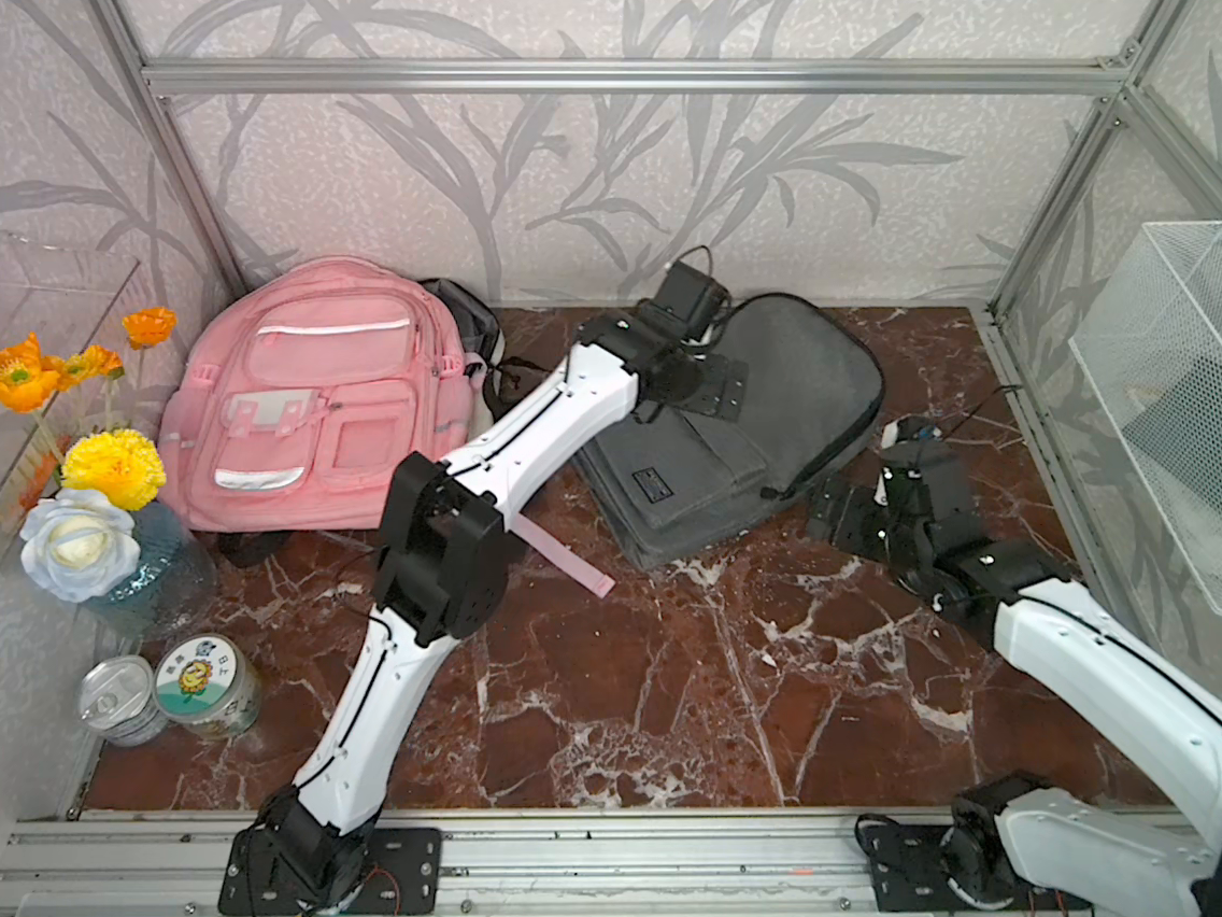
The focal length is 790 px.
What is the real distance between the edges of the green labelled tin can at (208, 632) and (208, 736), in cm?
10.0
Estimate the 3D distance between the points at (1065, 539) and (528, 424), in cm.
75.2
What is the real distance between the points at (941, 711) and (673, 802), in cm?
30.5
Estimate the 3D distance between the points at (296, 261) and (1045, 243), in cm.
110.1
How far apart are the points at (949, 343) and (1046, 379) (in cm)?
14.9
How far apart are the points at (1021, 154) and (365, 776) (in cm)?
108.3
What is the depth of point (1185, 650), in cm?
90.7
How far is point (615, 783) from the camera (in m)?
0.803
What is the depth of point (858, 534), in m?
0.770
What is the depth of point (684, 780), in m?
0.806
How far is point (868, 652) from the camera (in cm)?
89.3
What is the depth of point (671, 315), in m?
0.743
